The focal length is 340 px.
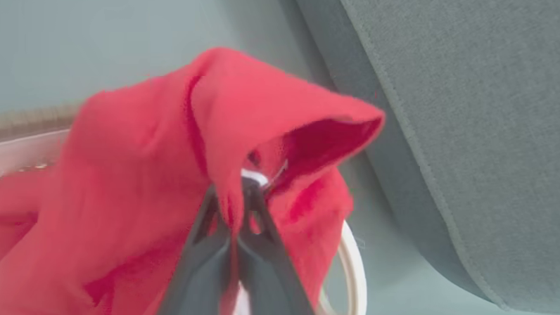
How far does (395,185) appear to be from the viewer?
38.5 centimetres

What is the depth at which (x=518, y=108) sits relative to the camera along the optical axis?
0.897 ft

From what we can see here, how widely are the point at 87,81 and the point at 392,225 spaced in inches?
16.47

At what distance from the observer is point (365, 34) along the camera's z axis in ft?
1.15

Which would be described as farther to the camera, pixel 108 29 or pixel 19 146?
pixel 108 29

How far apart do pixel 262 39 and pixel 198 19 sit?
0.291 feet

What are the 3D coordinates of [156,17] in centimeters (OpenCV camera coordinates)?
(-13.8, -15.9, 37.5)

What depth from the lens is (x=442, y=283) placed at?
1.699 ft

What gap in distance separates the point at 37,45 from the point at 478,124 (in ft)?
1.30

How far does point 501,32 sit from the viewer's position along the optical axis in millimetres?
269

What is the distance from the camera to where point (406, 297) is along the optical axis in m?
0.47

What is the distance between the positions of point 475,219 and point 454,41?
6.08 inches

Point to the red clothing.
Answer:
(127, 192)

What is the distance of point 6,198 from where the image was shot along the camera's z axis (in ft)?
0.53

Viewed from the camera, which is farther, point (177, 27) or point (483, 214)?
point (177, 27)

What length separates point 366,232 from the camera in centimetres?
46.4

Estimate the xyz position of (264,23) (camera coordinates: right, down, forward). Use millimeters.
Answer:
(-20, -181, 465)

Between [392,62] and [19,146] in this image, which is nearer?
[19,146]
